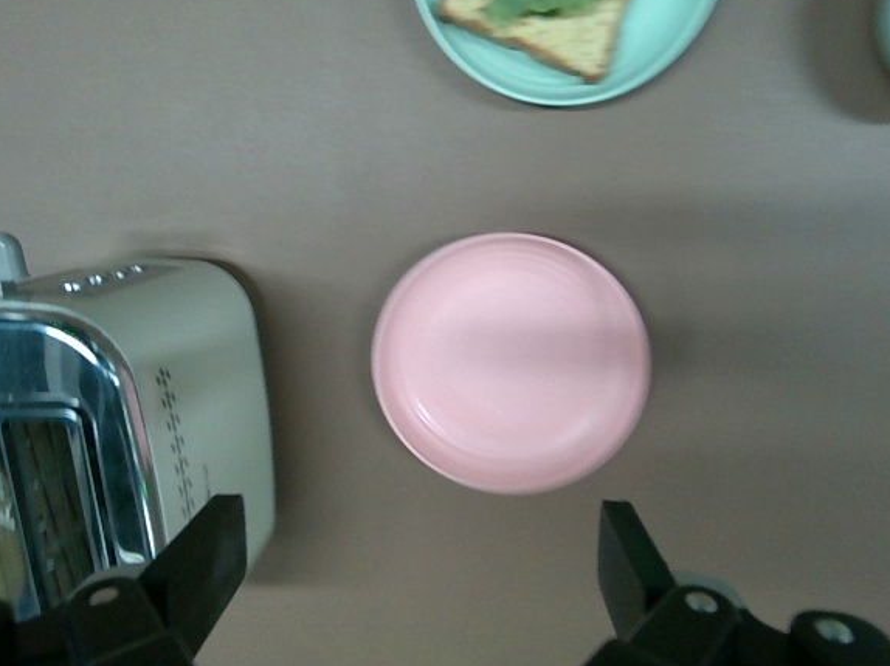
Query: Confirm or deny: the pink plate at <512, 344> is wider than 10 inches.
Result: No.
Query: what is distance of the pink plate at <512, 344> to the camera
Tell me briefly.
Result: Its depth is about 17.9 inches.
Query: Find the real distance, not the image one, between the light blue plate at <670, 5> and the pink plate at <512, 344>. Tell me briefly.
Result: I get 10.0 inches.
